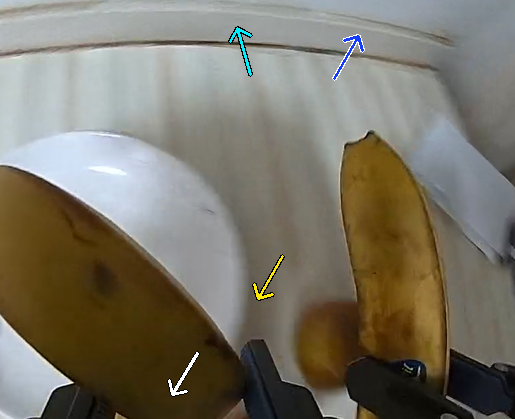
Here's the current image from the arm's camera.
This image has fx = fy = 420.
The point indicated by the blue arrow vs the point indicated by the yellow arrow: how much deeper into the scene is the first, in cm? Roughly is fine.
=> 11
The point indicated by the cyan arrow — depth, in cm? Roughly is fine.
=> 37
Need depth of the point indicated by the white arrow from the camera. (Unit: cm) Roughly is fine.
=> 9
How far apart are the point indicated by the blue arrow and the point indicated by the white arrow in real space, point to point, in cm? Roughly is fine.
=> 42
